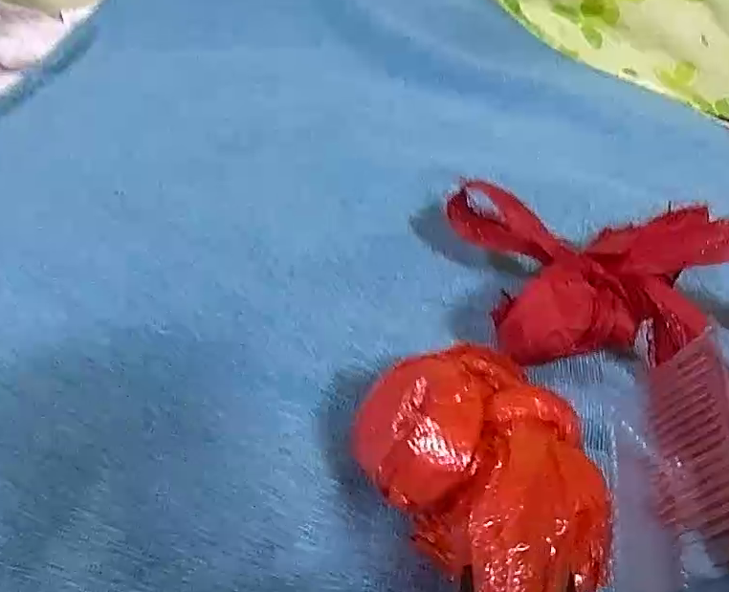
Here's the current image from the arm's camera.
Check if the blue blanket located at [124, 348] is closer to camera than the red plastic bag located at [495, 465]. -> nope
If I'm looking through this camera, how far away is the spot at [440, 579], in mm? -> Around 137 millimetres.
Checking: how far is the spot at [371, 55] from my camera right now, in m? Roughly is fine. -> It's roughly 0.39 metres from the lens.
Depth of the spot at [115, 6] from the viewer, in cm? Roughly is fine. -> About 39 centimetres from the camera.
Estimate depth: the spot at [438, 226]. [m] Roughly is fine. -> About 0.25 metres.
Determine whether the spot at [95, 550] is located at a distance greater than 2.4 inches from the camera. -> yep
